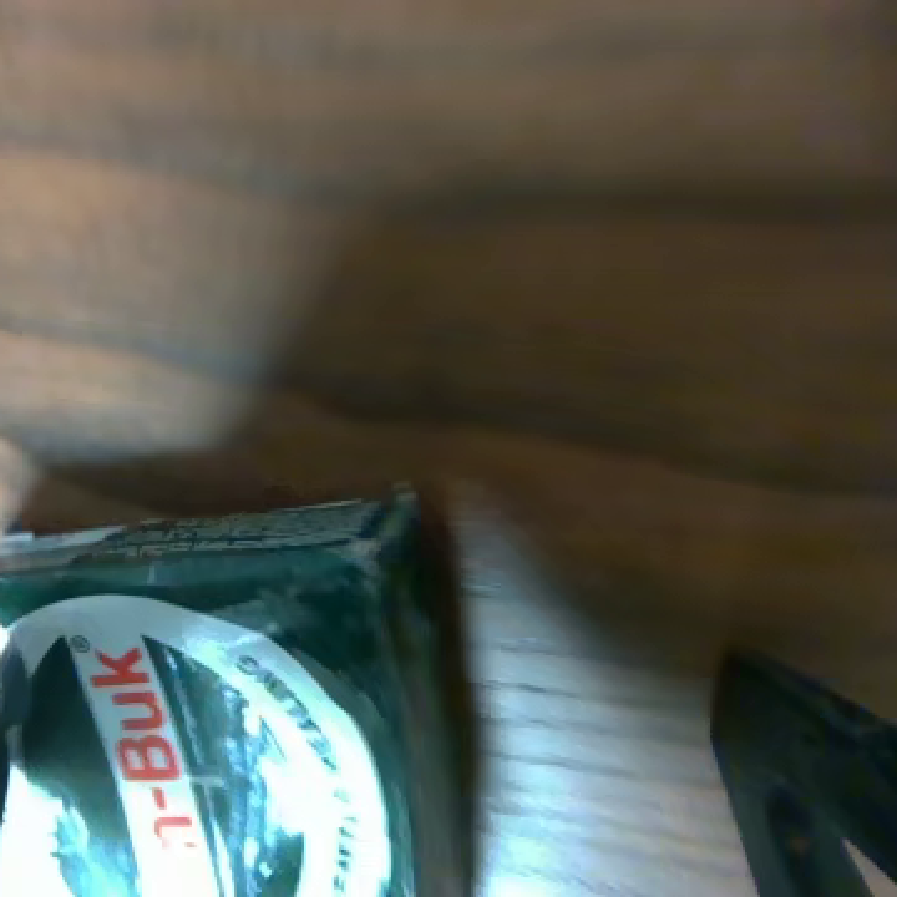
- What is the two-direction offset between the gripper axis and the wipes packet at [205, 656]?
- 1.3 centimetres left; 1.5 centimetres up.
